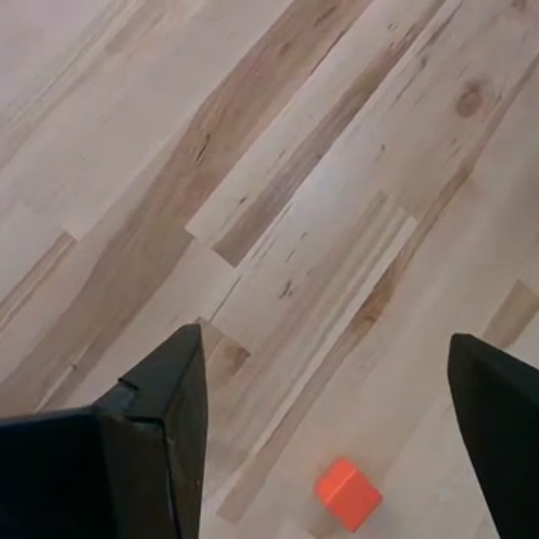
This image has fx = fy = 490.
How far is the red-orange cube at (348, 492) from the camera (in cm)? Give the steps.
Real size ≈ 3.1 cm
Edges: (329, 510), (366, 477)
Size in pixels = √((366 − 329)² + (510 − 477)²) = 50 px
Depth = focal length × real size / size in pixels = 490 × 3.1 / 50 = 30.4 cm
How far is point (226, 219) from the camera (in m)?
0.330
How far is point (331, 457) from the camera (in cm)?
33.8
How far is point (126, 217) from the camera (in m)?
0.313
